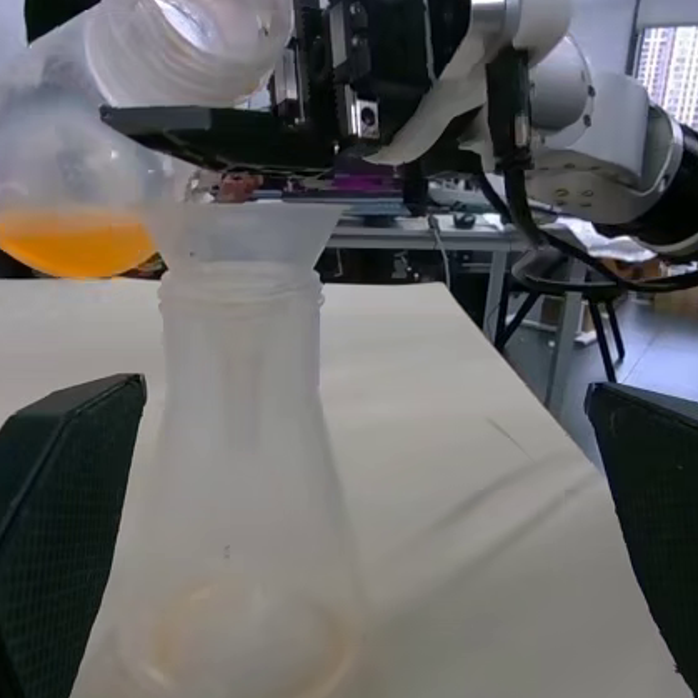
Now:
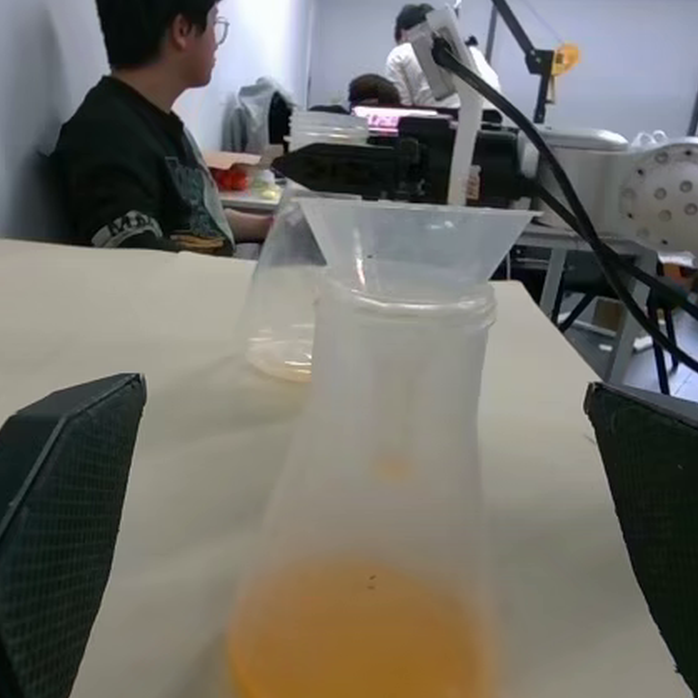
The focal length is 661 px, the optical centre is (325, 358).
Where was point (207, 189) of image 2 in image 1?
hidden
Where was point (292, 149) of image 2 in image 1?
moved
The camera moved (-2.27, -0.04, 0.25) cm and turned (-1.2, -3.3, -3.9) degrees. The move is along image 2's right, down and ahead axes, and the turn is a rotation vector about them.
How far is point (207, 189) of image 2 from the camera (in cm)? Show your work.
Match in image 1: hidden, so can't triangulate
Estimated depth ≈ 111.2 cm
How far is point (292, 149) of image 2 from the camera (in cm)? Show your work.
Match in image 1: it moved, so can't triangulate
Estimated depth ≈ 35.8 cm
